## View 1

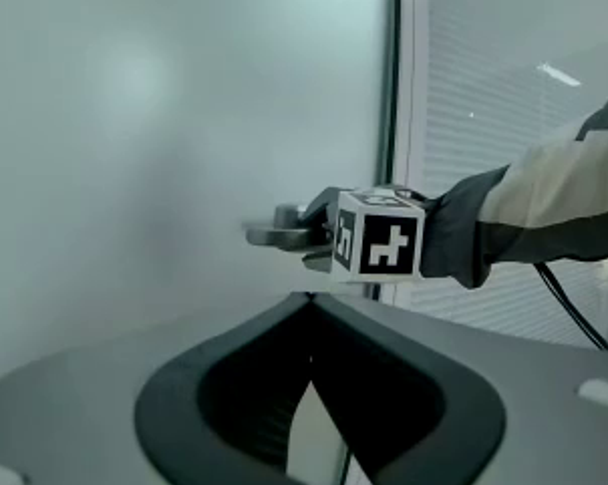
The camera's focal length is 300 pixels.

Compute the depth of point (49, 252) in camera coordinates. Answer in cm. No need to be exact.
37
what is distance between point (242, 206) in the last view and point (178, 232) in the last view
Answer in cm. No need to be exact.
10
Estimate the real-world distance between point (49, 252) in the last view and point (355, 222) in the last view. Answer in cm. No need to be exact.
42
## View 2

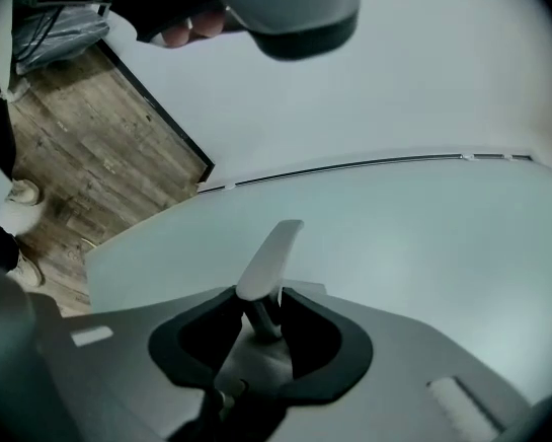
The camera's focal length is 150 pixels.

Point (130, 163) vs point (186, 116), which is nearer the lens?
point (130, 163)
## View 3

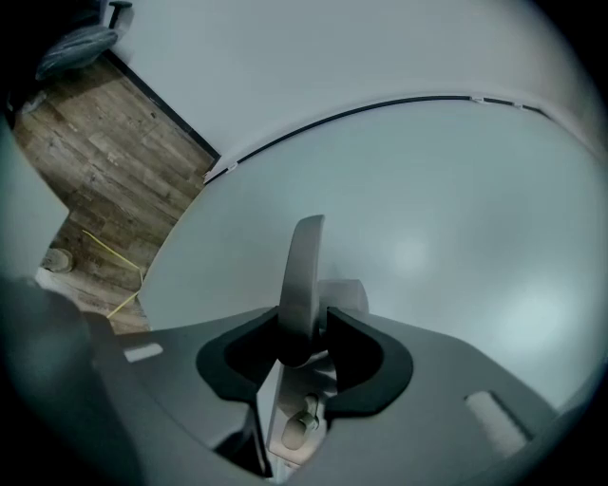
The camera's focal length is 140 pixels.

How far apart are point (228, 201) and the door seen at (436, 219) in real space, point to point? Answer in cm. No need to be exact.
72
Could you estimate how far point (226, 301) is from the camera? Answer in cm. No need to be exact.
34
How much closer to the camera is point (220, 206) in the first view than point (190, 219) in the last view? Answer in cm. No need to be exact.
33
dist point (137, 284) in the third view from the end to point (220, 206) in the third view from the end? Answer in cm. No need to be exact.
17
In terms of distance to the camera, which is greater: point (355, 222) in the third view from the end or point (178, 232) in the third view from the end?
point (178, 232) in the third view from the end
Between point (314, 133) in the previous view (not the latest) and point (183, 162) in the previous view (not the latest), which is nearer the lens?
point (314, 133) in the previous view (not the latest)
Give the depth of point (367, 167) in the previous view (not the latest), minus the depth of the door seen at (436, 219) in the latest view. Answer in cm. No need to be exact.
42
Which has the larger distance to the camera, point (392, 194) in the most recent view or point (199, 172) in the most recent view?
point (199, 172) in the most recent view
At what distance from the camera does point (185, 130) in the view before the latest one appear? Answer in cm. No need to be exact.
84
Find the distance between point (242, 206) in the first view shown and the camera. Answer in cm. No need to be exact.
44
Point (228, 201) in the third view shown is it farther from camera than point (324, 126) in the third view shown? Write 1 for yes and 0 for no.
1
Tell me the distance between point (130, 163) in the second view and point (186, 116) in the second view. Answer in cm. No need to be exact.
45
